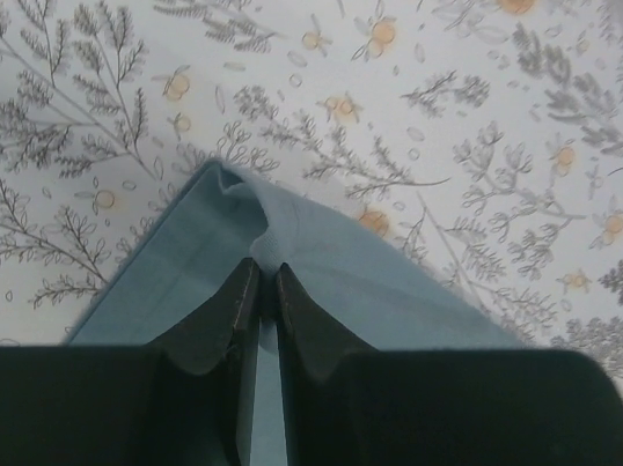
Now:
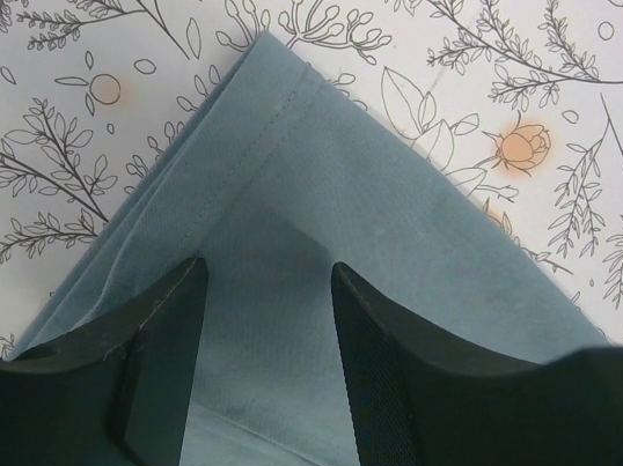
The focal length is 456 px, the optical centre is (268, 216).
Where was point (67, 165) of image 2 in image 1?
[80, 245]
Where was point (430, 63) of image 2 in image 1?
[304, 177]
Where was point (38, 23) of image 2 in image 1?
[66, 162]
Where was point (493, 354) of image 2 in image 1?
on the gripper
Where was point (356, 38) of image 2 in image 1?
[257, 164]
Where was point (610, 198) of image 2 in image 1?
[434, 256]
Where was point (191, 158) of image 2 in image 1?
[157, 239]
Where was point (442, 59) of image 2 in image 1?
[312, 174]
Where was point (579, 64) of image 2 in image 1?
[400, 174]
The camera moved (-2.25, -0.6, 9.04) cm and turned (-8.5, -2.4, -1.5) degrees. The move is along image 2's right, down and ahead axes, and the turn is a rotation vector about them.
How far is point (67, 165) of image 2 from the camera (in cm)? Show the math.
Match in image 1: (80, 245)
Lens distortion: small
Without the rotation = (80, 245) rotated by (8.5, 2.4, 1.5) degrees = (102, 173)
Parallax in x = 102 − 67 = 35 px
Pixels from centre = 102 − 268 = -166 px
Depth = (focal length × move right − pixels from centre × move ahead) ÷ parallax = (456 × (-2.25) − (-166) × 9.04) ÷ 35 = (-1026 − (-1500.64)) ÷ 35 = 474.64 ÷ 35 = 13.6 cm
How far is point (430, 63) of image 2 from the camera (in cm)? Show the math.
Match in image 1: (304, 177)
Lens distortion: small
Without the rotation = (304, 177) rotated by (8.5, 2.4, 1.5) degrees = (326, 108)
Parallax in x = 326 − 430 = -104 px
Pixels from centre = 326 − 268 = 58 px
Depth = (focal length × move right − pixels from centre × move ahead) ÷ parallax = (456 × (-2.25) − 58 × 9.04) ÷ (-104) = (-1026 − 524.32) ÷ (-104) = -1550.32 ÷ (-104) = 14.9 cm
